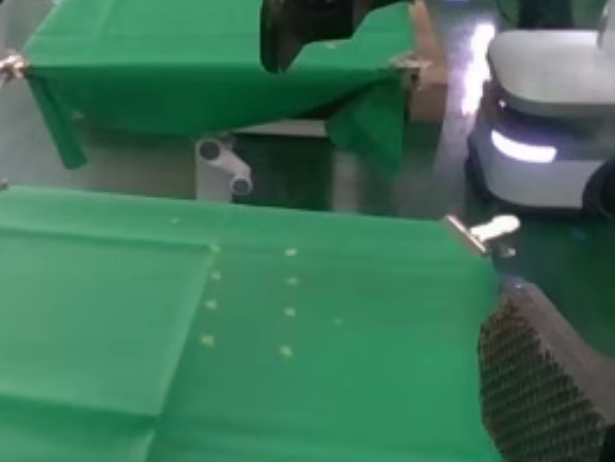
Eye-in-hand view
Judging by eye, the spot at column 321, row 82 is one thousand five hundred seventy-three millimetres from the camera.
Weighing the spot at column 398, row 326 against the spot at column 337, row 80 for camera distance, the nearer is the spot at column 398, row 326.
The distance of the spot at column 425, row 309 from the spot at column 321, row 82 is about six hundred nineteen millimetres.
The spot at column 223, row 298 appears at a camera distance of one thousand eleven millimetres.
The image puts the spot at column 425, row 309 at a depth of one thousand forty-two millimetres.
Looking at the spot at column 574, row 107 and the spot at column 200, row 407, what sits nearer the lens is the spot at column 200, row 407.
